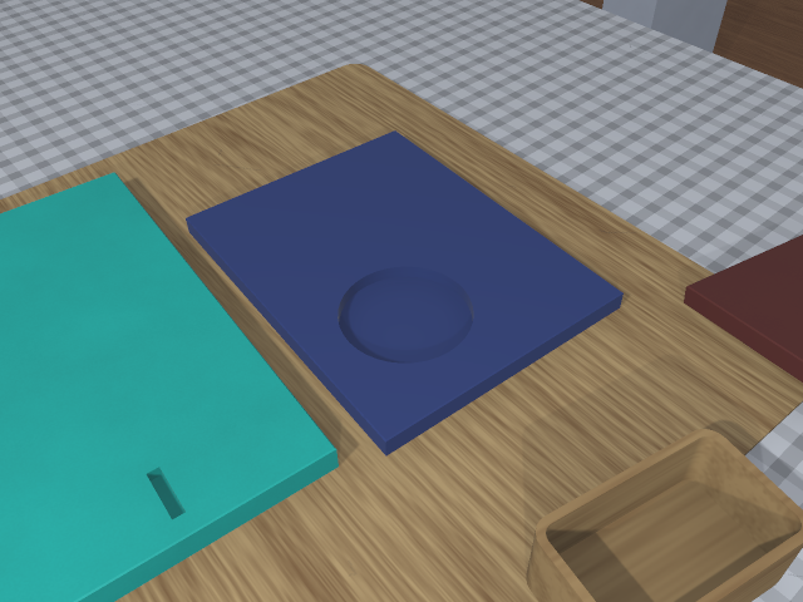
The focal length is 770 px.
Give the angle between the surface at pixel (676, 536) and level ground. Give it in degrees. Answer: 0
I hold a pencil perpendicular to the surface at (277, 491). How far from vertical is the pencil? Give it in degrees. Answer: 89
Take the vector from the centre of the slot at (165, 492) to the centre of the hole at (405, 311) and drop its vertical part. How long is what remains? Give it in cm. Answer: 11.0
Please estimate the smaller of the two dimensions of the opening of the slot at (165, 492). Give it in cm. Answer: 0.5
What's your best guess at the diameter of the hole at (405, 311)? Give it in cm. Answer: 5.3
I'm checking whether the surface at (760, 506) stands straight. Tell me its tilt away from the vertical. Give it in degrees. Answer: 0
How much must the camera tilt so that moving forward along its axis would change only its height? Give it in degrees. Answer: 46
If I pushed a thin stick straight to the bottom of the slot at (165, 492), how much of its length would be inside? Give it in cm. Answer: 0.4
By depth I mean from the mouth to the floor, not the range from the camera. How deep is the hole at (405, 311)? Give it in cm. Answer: 0.6
